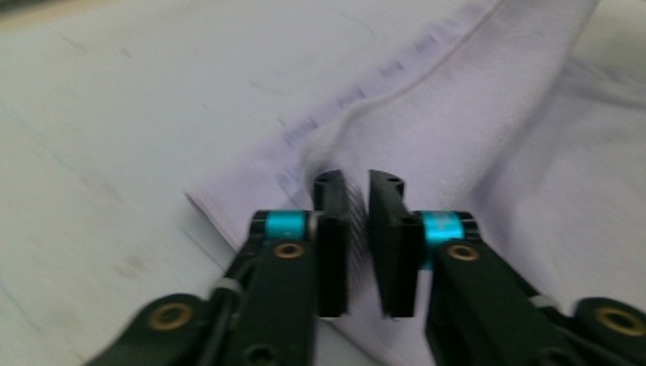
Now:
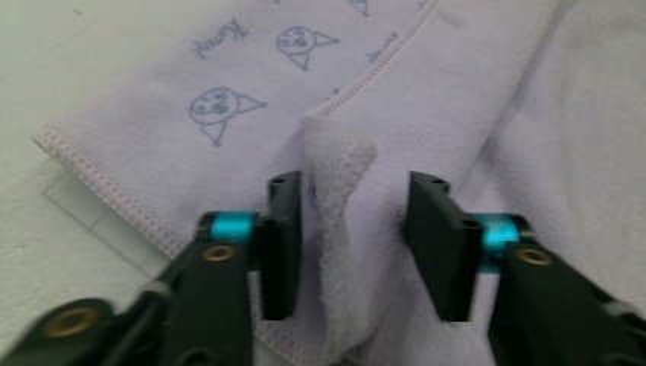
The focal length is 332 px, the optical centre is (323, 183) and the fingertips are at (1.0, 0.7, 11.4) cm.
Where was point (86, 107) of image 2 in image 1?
[216, 173]
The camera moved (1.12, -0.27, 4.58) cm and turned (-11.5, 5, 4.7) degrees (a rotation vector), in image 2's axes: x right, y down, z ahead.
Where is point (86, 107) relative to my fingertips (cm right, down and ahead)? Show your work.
In image 1: (216, 173)
Lens distortion: small
Without the rotation = (216, 173) rotated by (11.5, -5, -4.7) degrees = (177, 114)
Parallax in x = 177 - 86 = 91 px
Pixels from centre = 177 - 323 = -146 px
Depth = (focal length · move right - pixels from centre · move ahead) / parallax = (332 · 1.12 - (-146) · 4.58) / 91 = (371.84 - (-668.68)) / 91 = 1040.52 / 91 = 11.4 cm
Right of the camera = (x - centre x) · depth / focal length = (86 - 323) · 11.4 / 332 = -8.1 cm
Down from the camera = (y - centre y) · depth / focal length = (107 - 183) · 11.4 / 332 = -2.6 cm
Offset = (right, down, depth) - fingertips = (-8.1, -2.6, 11.4) - (1.0, 0.7, 11.4) = (-9.1, -3.3, 0.0) cm
Between the fingers? no
